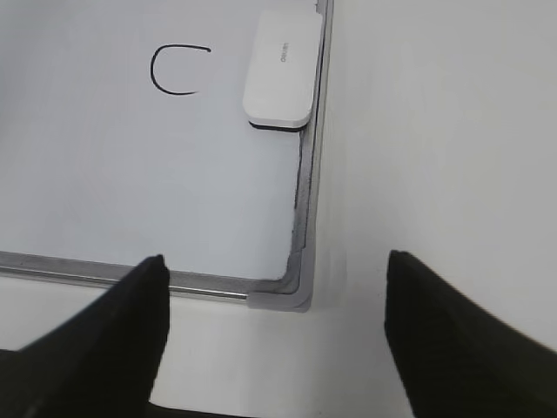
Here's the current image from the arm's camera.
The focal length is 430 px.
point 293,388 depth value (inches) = 12
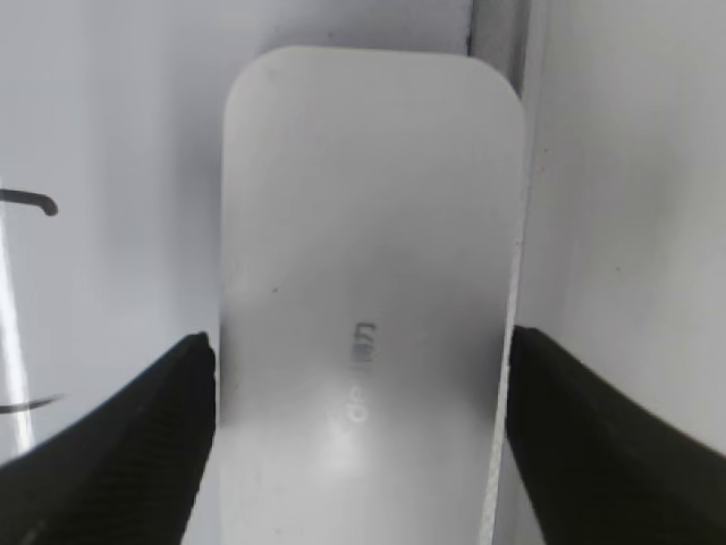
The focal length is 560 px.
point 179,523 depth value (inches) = 4
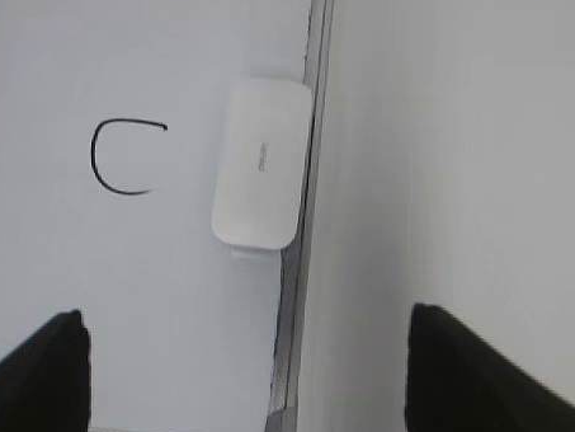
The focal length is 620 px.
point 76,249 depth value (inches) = 18
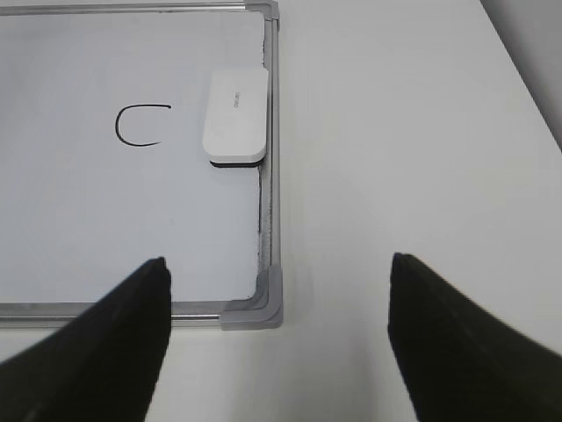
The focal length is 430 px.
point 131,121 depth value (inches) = 18
